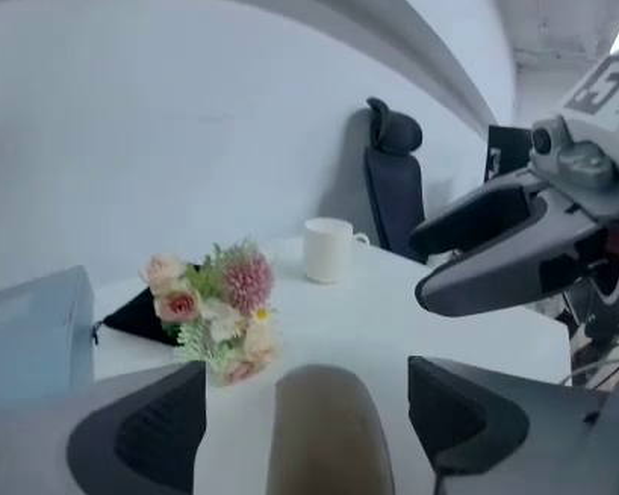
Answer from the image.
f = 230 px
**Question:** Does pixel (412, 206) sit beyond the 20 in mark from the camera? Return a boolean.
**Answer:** true

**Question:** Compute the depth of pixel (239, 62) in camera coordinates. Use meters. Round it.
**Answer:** 0.43 m

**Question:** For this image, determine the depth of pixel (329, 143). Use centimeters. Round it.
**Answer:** 67 cm

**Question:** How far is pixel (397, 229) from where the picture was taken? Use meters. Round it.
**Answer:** 0.74 m

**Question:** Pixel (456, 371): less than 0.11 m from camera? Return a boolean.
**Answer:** true

